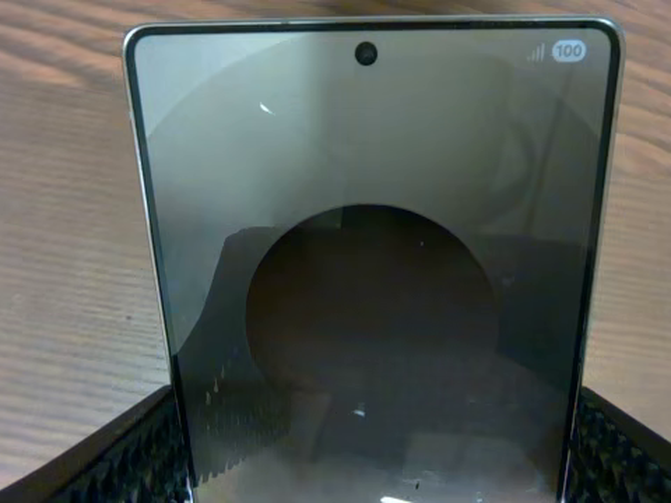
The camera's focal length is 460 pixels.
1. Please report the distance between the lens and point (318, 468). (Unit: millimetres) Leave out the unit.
95
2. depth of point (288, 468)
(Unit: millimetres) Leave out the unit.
97
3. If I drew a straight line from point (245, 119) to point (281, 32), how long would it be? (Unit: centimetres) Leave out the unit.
1.5
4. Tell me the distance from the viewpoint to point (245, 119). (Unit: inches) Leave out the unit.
3.0
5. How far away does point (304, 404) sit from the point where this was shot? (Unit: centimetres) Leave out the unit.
8.9
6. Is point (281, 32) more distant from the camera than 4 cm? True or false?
True
